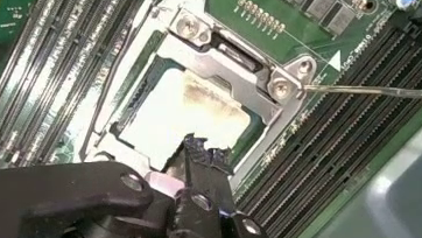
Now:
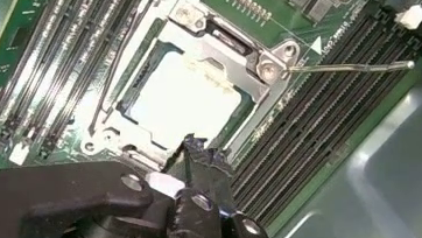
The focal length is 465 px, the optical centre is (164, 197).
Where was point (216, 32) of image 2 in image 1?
[222, 46]
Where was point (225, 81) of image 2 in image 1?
[232, 100]
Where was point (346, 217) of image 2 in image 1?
out of view
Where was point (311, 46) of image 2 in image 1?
[329, 61]
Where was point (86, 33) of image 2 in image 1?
[76, 47]
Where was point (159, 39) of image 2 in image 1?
[157, 54]
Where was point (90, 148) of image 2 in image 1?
hidden
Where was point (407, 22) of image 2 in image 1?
out of view
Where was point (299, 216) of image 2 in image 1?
out of view
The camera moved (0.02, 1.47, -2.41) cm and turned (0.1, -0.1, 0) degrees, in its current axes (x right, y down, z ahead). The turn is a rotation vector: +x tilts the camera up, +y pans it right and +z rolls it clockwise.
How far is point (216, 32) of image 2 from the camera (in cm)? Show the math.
Match in image 1: (222, 46)
Lens distortion: small
Without the rotation = (222, 46) rotated by (-0.1, 0.1, 0) degrees = (223, 47)
Shift in y = 47 - 32 = 15 px
Pixels from centre = 47 - 197 = -150 px
Depth = (focal length * move down - pixels from centre * move ahead) / shift = (465 * 1.47 - (-150) * (-2.41)) / 15 = (683.55 - 361.5) / 15 = 322.05 / 15 = 21.5 cm
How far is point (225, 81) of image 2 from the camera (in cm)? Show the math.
Match in image 1: (232, 100)
Lens distortion: small
Without the rotation = (232, 100) rotated by (-0.1, 0.1, 0) degrees = (233, 101)
Shift in y = 101 - 81 = 20 px
Pixels from centre = 101 - 197 = -96 px
Depth = (focal length * move down - pixels from centre * move ahead) / shift = (465 * 1.47 - (-96) * (-2.41)) / 20 = (683.55 - 231.36) / 20 = 452.19 / 20 = 22.6 cm
